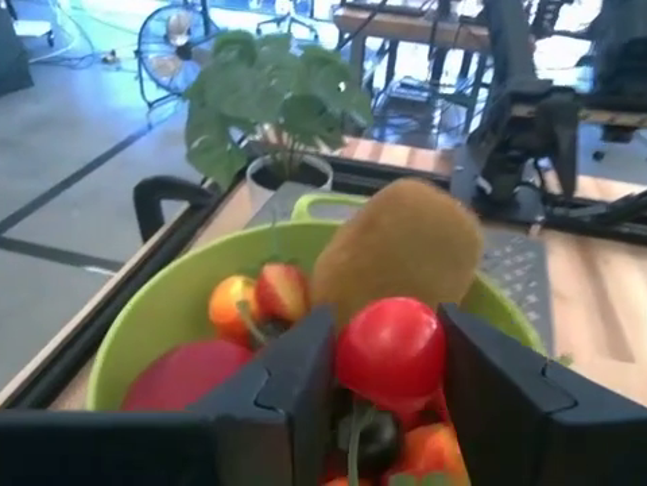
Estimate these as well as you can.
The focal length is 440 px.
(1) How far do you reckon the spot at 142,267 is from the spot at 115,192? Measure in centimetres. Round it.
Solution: about 197cm
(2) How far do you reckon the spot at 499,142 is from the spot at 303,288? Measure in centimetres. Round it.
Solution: about 44cm
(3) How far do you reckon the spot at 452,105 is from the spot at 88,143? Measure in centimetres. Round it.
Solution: about 221cm
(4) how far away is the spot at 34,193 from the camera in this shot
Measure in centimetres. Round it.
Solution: about 219cm
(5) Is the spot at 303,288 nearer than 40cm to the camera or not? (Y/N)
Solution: Y
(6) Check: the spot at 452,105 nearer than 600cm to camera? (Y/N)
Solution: Y
